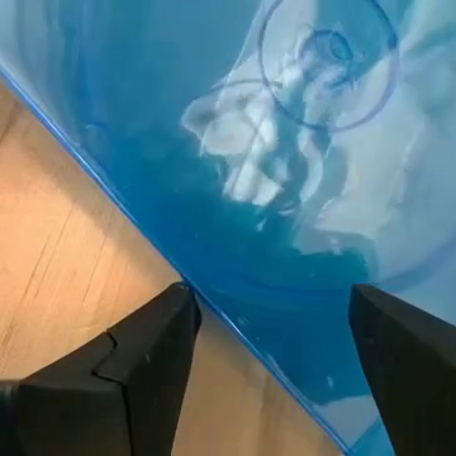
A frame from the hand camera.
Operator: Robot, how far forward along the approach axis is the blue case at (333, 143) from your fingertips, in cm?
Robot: The forward offset of the blue case at (333, 143) from the gripper's fingertips along the gripper's axis is 2.8 cm.
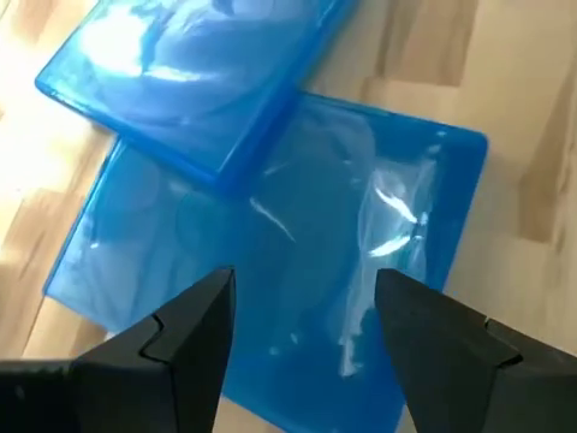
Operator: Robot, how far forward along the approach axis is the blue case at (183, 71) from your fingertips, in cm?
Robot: The forward offset of the blue case at (183, 71) from the gripper's fingertips along the gripper's axis is 10.7 cm.
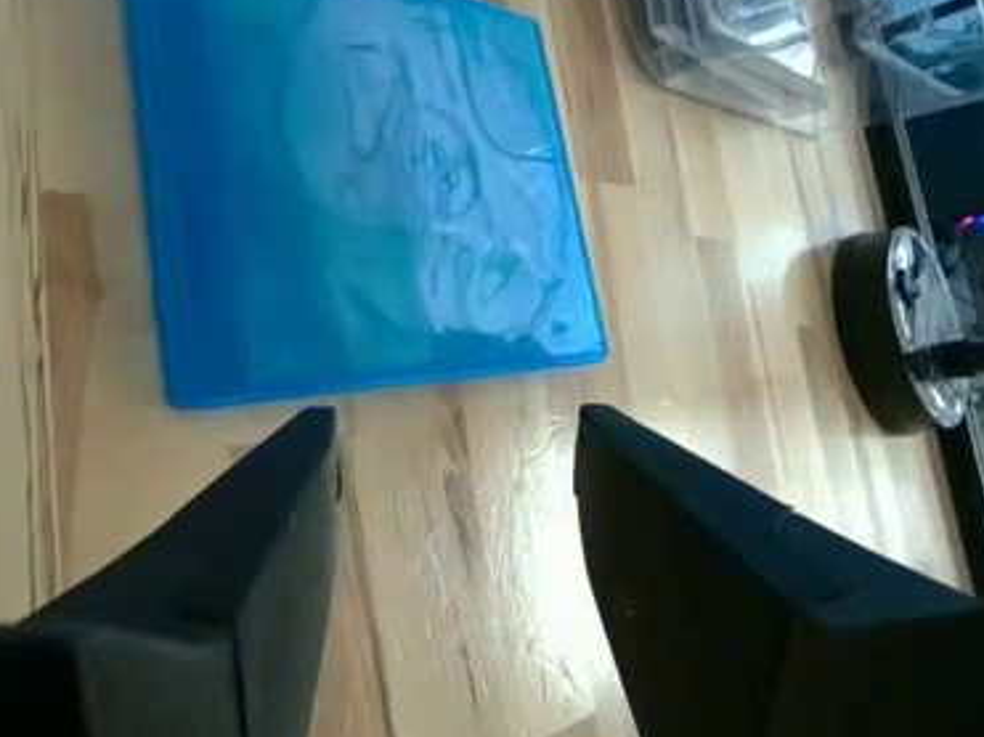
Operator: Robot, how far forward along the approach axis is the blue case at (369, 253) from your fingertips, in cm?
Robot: The forward offset of the blue case at (369, 253) from the gripper's fingertips along the gripper's axis is 14.4 cm.
